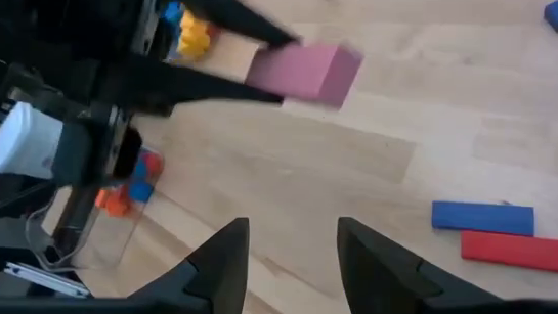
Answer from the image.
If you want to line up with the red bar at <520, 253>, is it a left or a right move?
right

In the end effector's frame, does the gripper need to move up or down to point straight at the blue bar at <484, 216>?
down

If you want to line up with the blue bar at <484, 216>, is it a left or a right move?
right

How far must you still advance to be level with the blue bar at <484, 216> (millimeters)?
164

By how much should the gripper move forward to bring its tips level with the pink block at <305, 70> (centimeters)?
5.4

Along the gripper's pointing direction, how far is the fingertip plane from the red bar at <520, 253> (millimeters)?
133

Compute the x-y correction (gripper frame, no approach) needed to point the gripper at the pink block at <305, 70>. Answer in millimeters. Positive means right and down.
(9, -47)

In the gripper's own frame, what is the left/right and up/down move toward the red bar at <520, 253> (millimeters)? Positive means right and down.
(203, 101)

